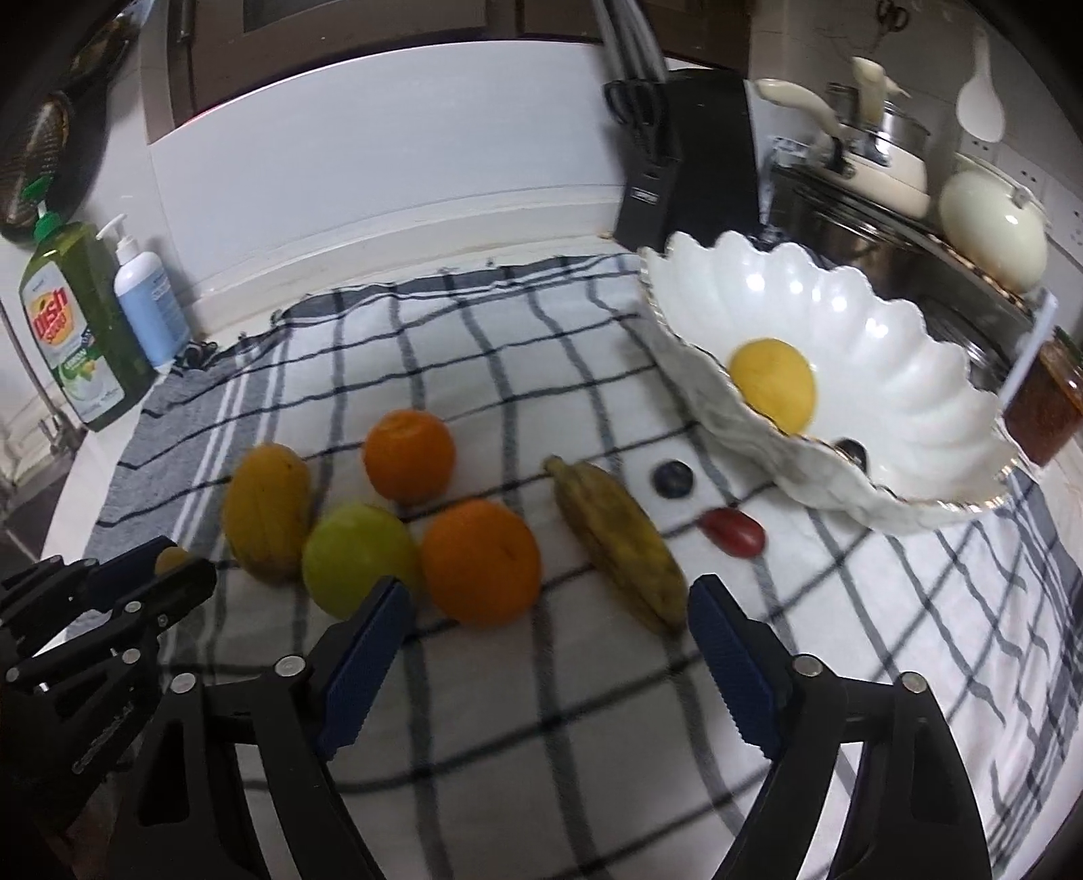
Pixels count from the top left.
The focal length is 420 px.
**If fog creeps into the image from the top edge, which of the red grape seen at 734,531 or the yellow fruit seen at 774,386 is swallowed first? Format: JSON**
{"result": "the yellow fruit"}

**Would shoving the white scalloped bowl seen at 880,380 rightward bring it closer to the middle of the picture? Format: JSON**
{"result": "no"}

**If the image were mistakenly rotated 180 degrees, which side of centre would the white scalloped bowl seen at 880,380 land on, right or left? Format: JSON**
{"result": "left"}

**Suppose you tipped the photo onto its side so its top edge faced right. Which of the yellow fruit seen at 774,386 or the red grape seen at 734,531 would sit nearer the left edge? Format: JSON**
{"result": "the red grape"}

